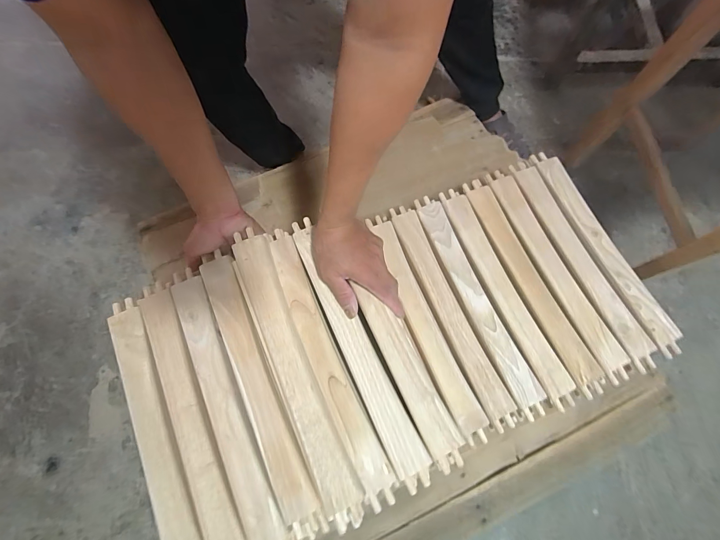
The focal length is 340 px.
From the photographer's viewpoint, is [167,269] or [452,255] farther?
[167,269]

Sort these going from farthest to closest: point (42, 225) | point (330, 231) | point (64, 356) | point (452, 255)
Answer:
1. point (42, 225)
2. point (64, 356)
3. point (452, 255)
4. point (330, 231)

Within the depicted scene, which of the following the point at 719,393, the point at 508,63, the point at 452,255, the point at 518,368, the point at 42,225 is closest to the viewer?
the point at 518,368

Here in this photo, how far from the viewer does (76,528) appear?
0.726 metres

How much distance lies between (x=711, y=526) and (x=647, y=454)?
0.159 m

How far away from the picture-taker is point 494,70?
0.800 m

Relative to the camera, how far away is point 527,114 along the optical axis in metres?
1.012

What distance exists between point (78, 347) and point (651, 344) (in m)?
1.207

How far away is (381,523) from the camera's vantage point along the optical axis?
2.040 ft

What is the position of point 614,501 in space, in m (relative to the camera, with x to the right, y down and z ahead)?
(0.533, 0.485, 0.713)

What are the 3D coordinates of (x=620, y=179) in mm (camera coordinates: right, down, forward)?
(726, -253, 948)

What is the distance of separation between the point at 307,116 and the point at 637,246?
38.33 inches

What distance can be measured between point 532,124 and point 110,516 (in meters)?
1.442

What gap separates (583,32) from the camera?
2.885 ft

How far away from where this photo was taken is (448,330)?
560 millimetres

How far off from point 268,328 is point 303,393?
0.321 ft

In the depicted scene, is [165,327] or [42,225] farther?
[42,225]

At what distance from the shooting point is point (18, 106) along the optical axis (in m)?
1.041

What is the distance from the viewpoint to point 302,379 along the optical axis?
0.438m

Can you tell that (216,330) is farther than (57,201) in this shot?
No

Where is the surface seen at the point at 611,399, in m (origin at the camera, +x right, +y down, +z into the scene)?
(0.486, 0.251, 0.660)

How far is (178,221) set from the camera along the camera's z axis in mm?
838

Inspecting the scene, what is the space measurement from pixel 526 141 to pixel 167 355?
1.021m
